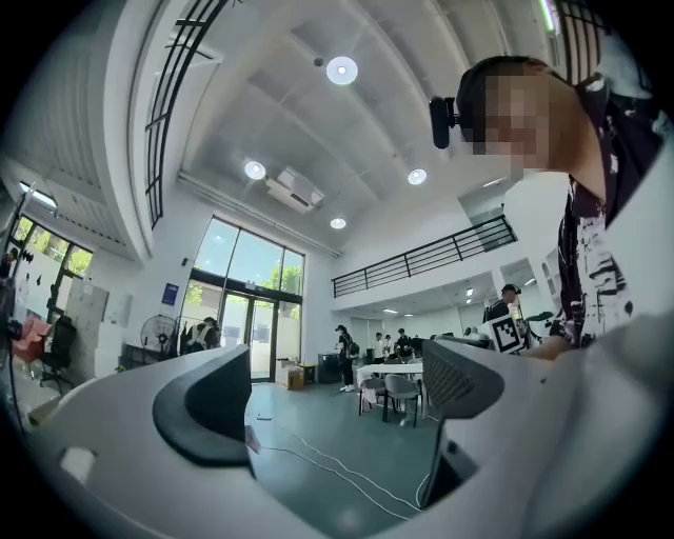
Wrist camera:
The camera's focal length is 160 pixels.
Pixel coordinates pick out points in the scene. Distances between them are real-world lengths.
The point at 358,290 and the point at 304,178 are 4.12 metres apart.
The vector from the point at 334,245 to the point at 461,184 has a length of 5.44 metres.
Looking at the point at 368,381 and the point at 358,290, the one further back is the point at 358,290.
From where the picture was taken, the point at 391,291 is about 4.86 metres away.
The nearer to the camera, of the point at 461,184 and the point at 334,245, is the point at 461,184.
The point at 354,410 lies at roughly 2.30 metres from the camera.
